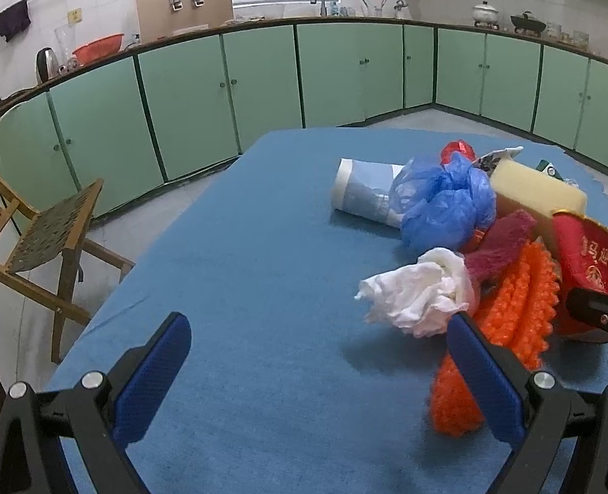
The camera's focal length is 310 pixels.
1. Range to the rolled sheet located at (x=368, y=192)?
275 mm
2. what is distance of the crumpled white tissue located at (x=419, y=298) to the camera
161 mm
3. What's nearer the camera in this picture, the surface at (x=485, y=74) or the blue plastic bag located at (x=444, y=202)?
the blue plastic bag located at (x=444, y=202)
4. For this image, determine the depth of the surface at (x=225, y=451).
144 mm
